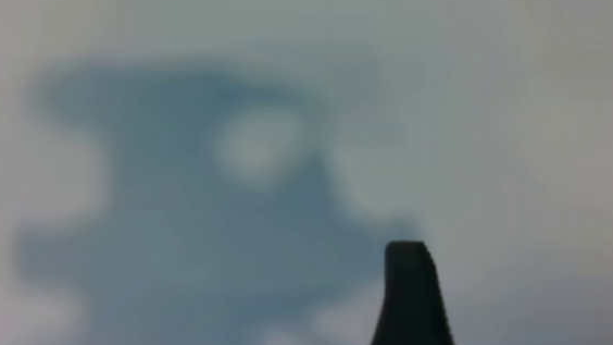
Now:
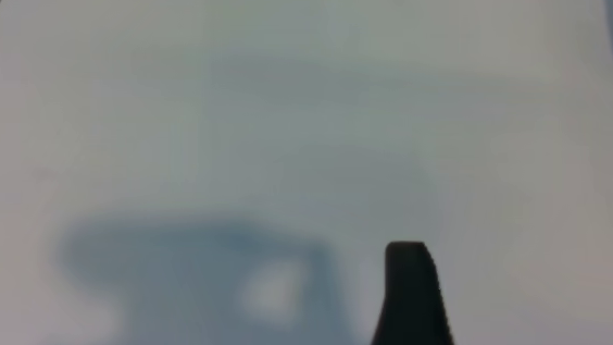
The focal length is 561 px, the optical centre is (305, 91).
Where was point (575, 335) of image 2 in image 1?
[547, 232]
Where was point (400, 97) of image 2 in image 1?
out of view
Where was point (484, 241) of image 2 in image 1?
[454, 147]
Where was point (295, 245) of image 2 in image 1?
[258, 174]
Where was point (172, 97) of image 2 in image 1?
[104, 24]
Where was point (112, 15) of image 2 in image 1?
out of view
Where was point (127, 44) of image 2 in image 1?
out of view
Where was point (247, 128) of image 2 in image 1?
[193, 53]
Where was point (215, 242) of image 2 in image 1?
[173, 181]
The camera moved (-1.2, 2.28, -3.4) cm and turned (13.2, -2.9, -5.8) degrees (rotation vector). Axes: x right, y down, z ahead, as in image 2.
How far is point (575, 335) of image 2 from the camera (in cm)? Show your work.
Same point in image 1: (547, 232)
Lens distortion: small
Corrected for the turn = (547, 232) rotated by (-13.2, 2.9, 5.8) degrees = (583, 416)
Parallax in y = 416 - 335 = 81 px
Pixels from centre = 416 - 91 = 325 px
Depth = (focal length · move down - pixels from centre · move ahead) / parallax = (561 · 2.28 - 325 · (-3.4)) / 81 = (1279.08 - (-1105)) / 81 = 2384.08 / 81 = 29.4 cm
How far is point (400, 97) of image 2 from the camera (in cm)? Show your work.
Same point in image 1: out of view, so can't triangulate
Estimated depth ≈ 36.6 cm
